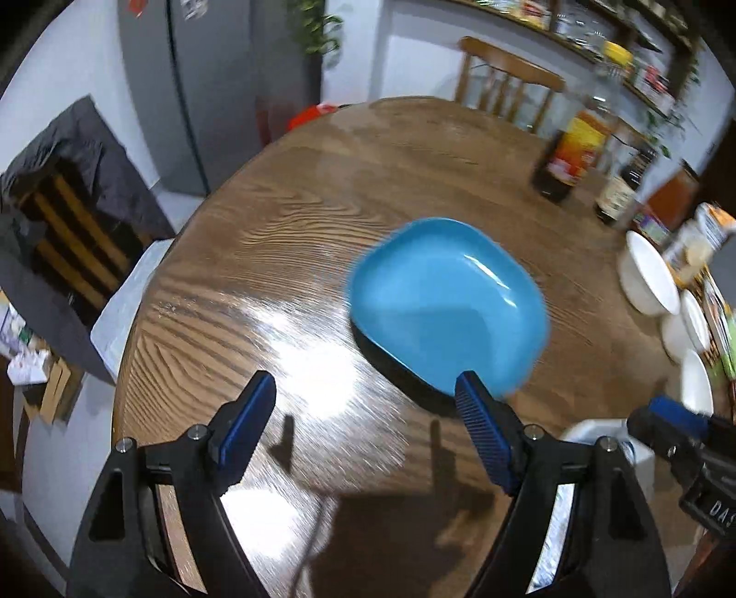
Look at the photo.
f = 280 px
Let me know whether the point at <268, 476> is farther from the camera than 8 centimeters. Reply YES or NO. YES
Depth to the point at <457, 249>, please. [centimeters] about 21.6 centimeters
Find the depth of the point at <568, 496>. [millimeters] about 130 millimeters
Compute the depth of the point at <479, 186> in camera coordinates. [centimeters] about 29.0 centimeters
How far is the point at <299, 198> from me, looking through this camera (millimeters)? about 246 millimeters
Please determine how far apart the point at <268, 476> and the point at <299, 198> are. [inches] about 9.0 inches
